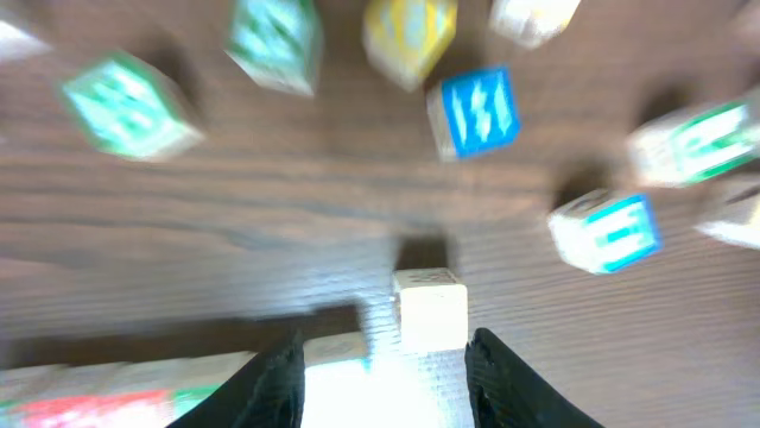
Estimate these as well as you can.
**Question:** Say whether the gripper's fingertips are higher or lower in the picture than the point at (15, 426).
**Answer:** In the picture, the gripper's fingertips appear higher than the point at (15, 426).

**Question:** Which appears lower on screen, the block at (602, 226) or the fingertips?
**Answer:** In the image, the fingertips appear lower than the block at (602, 226).

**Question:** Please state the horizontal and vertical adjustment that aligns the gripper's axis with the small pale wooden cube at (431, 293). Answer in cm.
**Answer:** Go 2.3 cm right and 3.9 cm down.

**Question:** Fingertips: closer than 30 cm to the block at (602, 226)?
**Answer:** Yes

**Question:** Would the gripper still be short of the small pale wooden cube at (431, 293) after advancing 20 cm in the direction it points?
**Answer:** No

